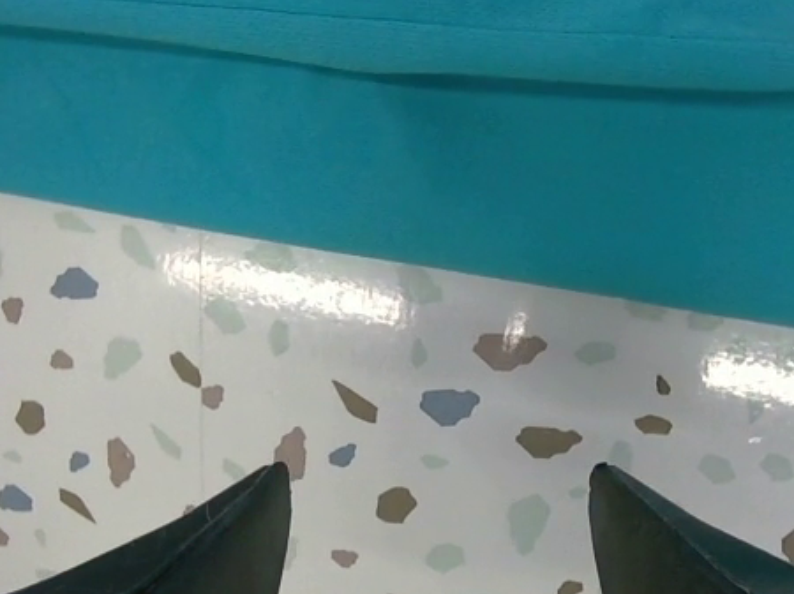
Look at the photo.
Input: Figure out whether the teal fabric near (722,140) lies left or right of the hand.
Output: right
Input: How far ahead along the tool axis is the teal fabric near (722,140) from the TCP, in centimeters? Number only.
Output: 7.7
